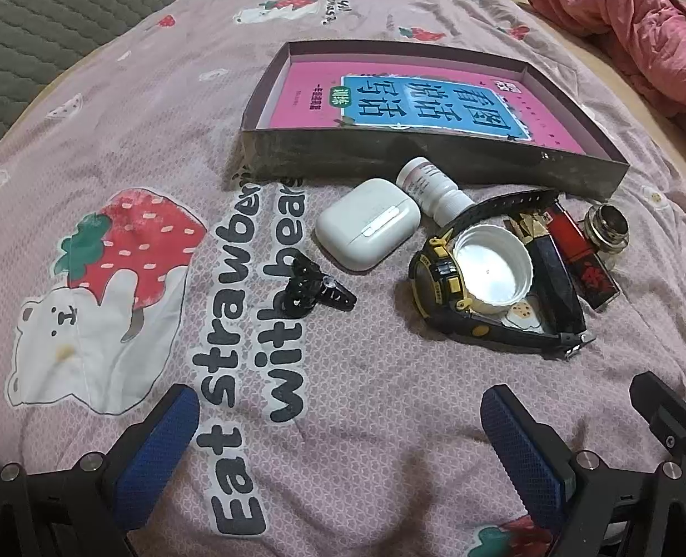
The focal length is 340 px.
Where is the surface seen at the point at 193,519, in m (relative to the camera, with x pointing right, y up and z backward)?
(-0.068, -0.109, -0.117)

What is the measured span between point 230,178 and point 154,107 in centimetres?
16.5

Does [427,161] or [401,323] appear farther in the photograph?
[427,161]

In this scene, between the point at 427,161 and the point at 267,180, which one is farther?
the point at 267,180

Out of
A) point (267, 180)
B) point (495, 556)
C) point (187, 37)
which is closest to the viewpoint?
point (495, 556)

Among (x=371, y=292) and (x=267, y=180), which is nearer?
(x=371, y=292)

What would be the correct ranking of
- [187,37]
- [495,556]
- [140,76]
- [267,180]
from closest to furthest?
[495,556] → [267,180] → [140,76] → [187,37]

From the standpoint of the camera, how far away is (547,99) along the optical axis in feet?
0.98

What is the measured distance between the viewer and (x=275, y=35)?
387 mm

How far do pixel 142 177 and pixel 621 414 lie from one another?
0.36 meters

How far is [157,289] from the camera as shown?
17.4cm

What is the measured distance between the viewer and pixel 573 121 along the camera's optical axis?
0.26 m

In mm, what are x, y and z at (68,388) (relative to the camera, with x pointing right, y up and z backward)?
(-154, -60, -138)

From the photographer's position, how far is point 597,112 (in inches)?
13.27

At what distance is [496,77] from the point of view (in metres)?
0.34

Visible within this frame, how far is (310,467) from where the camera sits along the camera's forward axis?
13.2 centimetres

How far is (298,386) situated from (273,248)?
0.08 m

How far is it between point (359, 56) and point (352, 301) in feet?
1.04

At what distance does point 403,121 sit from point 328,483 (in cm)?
25.8

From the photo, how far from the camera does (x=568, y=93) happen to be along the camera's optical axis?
36.1 cm

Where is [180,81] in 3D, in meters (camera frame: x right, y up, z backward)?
(-0.185, 0.226, -0.312)

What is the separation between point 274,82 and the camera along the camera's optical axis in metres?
0.28

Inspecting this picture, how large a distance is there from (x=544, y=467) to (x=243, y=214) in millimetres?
195
